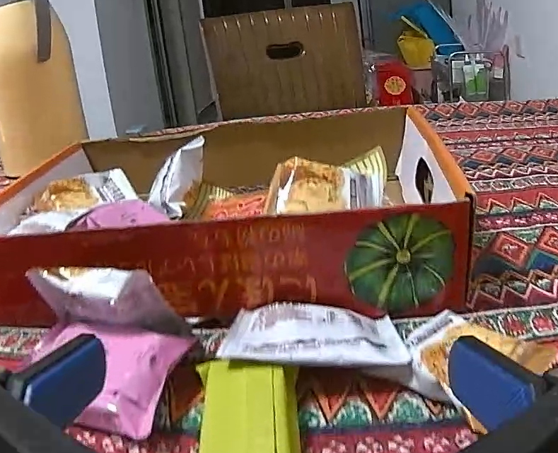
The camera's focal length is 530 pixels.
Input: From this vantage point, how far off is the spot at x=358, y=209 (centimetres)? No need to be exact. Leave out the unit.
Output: 26
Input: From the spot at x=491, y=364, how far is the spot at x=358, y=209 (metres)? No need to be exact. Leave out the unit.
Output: 0.15
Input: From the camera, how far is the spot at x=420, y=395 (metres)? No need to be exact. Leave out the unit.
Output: 0.23
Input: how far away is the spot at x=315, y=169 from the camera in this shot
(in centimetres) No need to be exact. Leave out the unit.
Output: 29
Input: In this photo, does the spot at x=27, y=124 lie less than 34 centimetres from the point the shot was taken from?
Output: No.
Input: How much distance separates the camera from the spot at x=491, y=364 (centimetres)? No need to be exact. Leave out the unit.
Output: 11
